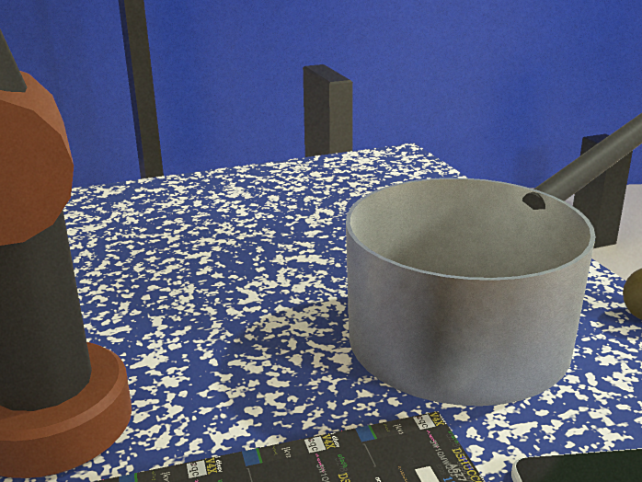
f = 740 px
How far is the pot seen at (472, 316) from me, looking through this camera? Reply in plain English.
From the viewpoint of this photo, the pot seen at (472, 316) is 45.2 centimetres away.
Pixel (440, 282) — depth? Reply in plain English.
Seen from the camera, pixel (440, 282) lies at a depth of 44.7 centimetres.
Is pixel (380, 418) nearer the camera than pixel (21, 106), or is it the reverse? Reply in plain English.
In the comparison between pixel (380, 418) and pixel (21, 106), the closer to the camera is pixel (21, 106).
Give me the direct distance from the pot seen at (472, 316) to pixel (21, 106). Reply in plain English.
Between the pot seen at (472, 316) and pixel (21, 106), the distance is 27.7 centimetres.
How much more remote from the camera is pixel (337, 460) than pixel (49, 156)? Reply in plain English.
Seen from the camera, pixel (337, 460) lies further off than pixel (49, 156) by about 5.8 centimetres.
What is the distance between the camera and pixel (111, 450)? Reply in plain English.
The estimated depth of pixel (111, 450) from the camera is 45.1 centimetres.
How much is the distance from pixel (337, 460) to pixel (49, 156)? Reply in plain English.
A straight line from pixel (337, 460) to pixel (49, 156) would be 22.6 centimetres long.
